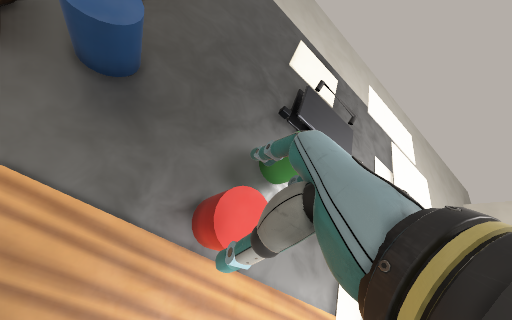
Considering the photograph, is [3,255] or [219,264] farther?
[3,255]

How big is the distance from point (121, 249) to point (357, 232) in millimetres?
257

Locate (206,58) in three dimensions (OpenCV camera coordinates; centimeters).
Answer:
(-10.2, -20.9, 37.9)

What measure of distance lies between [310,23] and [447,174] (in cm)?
459.1

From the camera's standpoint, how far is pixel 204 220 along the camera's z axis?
0.225 meters

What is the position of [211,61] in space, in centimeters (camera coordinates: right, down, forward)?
(-9.3, -20.5, 38.4)

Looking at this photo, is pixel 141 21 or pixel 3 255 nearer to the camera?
pixel 3 255

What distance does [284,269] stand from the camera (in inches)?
13.07

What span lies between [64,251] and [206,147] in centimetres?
20.7

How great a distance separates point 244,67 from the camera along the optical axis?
1.425 ft

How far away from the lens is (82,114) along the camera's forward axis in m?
0.238

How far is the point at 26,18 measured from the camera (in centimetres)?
23.6

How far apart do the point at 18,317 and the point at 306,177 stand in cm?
28.0

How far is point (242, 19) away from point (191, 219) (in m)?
0.510

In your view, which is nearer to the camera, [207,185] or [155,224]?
[155,224]

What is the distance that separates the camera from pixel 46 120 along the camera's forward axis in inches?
8.57

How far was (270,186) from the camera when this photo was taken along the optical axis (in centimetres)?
37.1

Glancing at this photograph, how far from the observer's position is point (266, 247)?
0.113m

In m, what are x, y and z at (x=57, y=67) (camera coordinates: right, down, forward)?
(-0.257, -0.120, 0.239)

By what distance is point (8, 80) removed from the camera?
210 mm

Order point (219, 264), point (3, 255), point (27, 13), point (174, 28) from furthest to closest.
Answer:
point (174, 28) → point (27, 13) → point (3, 255) → point (219, 264)

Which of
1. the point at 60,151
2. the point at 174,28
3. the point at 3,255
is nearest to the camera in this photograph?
the point at 3,255

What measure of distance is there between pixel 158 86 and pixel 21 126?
0.165 metres
